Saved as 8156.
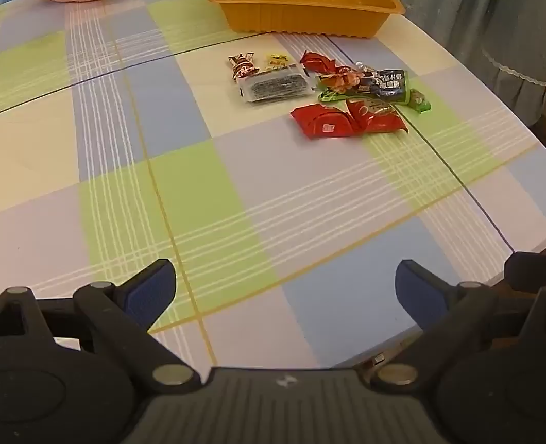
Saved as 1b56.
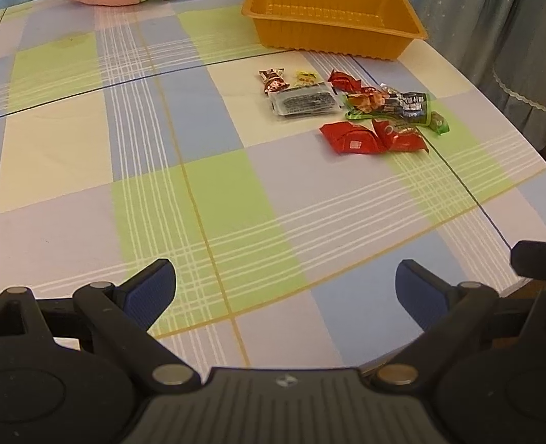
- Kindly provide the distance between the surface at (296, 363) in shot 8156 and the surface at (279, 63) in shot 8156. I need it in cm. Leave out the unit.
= 35.7
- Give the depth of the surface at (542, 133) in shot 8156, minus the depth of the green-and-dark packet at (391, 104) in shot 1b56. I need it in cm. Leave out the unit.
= 96.0
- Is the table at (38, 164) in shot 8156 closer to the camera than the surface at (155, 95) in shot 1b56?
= Yep
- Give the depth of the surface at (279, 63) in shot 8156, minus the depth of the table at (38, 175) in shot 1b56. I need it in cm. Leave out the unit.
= 8.2
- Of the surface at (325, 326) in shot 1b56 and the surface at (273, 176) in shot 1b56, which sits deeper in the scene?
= surface at (273, 176) in shot 1b56
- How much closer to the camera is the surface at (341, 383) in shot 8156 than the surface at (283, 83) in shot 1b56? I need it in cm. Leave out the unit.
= 41.2
